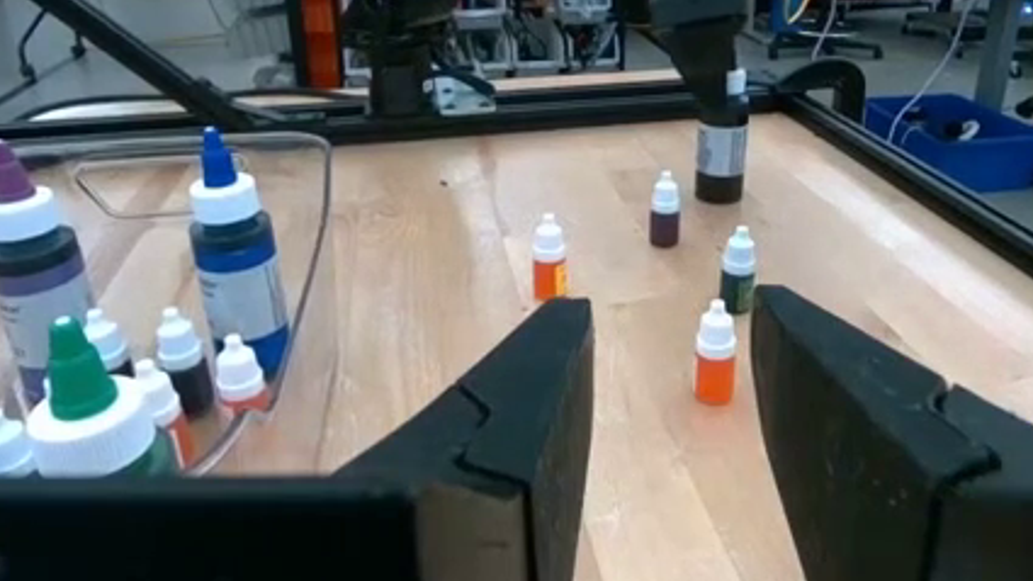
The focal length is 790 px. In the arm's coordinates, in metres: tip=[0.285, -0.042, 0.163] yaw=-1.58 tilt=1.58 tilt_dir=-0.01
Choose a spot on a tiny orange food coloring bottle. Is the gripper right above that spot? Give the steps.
Tiny orange food coloring bottle: at (715, 339)
Going straight down, the gripper lands: below the image
Offset right in the image ≈ 0.041 m
Offset up in the image ≈ 0.210 m
Image right, in the arm's axes = (cos(yaw), sin(yaw)) = (cos(-1.58), sin(-1.58)) = (-0.009, -1.000)
Image up, in the arm's axes = (-sin(yaw), cos(yaw)) = (1.000, -0.009)
Move = offset right × image right + offset up × image up = 0.041 × (-0.009, -1.000) + 0.210 × (1.000, -0.009) = (0.210, -0.043) m
Target = tip + move = (0.285, -0.042) + (0.210, -0.043) = (0.495, -0.085) m
Length of the move = √(0.210² + (-0.043)²) = 0.214 m
Lined up (within 0.02 m)? 0.214 ≥ 0.02, so no
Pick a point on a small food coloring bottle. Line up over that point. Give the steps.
Small food coloring bottle: at (742, 239)
Going straight down, the gripper lands: below the image
Offset right in the image ≈ 0.066 m
Offset up in the image ≈ 0.293 m
Image right, in the arm's axes = (cos(yaw), sin(yaw)) = (cos(-1.58), sin(-1.58)) = (-0.009, -1.000)
Image up, in the arm's axes = (-sin(yaw), cos(yaw)) = (1.000, -0.009)
Move = offset right × image right + offset up × image up = 0.066 × (-0.009, -1.000) + 0.293 × (1.000, -0.009) = (0.292, -0.069) m
Target = tip + move = (0.285, -0.042) + (0.292, -0.069) = (0.577, -0.111) m
Length of the move = √(0.292² + (-0.069)²) = 0.300 m
Lined up to begin with (within 0.02 m)? 0.300 ≥ 0.02, so no
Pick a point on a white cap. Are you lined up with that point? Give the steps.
White cap: at (1, 446)
Going straight down, the gripper lands: below the image
Offset right in the image ≈ -0.212 m
Offset up in the image ≈ 0.119 m
Image right, in the arm's axes = (cos(yaw), sin(yaw)) = (cos(-1.58), sin(-1.58)) = (-0.009, -1.000)
Image up, in the arm's axes = (-sin(yaw), cos(yaw)) = (1.000, -0.009)
Move = offset right × image right + offset up × image up = -0.212 × (-0.009, -1.000) + 0.119 × (1.000, -0.009) = (0.121, 0.211) m
Target = tip + move = (0.285, -0.042) + (0.121, 0.211) = (0.406, 0.169) m
Length of the move = √(0.121² + 0.211²) = 0.243 m
Lined up (within 0.02 m)? 0.243 ≥ 0.02, so no
